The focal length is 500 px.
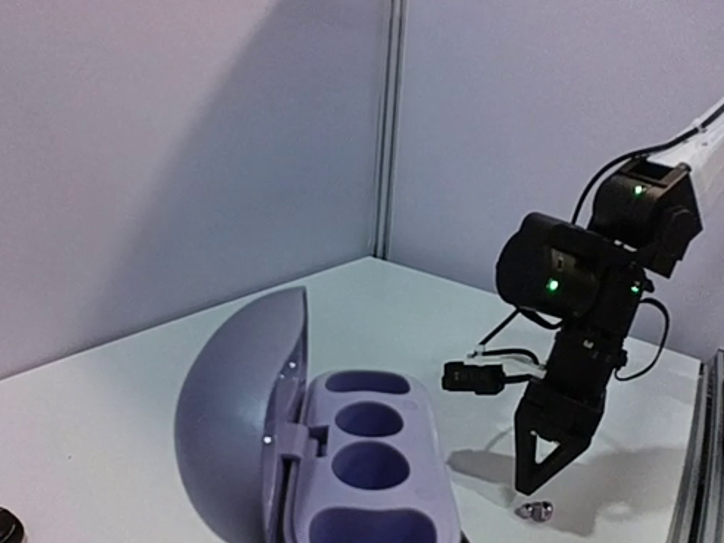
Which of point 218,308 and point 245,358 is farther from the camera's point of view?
point 218,308

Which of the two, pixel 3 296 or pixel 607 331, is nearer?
pixel 607 331

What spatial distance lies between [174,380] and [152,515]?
22.6 cm

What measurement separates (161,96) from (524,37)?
0.64 meters

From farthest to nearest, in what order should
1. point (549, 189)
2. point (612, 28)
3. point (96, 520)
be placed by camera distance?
point (549, 189)
point (612, 28)
point (96, 520)

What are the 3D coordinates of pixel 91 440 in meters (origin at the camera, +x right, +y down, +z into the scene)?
(-0.279, 0.172, 0.444)

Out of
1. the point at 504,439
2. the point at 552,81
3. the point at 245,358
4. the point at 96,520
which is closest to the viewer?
the point at 245,358

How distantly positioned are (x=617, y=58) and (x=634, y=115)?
10.5 cm

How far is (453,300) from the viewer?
883 millimetres

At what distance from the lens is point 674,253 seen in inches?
12.96

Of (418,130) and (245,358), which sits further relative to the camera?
(418,130)

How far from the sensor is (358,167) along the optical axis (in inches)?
39.95

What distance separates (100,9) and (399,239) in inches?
30.26

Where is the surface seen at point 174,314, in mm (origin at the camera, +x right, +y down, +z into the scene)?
(-292, 65, 740)

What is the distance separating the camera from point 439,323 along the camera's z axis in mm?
784

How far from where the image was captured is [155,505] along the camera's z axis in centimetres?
37.6

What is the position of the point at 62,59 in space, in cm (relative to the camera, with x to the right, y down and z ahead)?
(-36.3, -26.0, 49.7)

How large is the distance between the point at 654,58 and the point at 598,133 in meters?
0.17

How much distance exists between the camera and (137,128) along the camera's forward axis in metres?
0.61

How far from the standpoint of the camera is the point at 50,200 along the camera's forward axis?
1.761 feet

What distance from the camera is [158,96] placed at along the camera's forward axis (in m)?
0.62

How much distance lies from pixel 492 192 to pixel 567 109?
0.22 m

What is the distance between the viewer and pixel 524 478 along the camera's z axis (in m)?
0.39
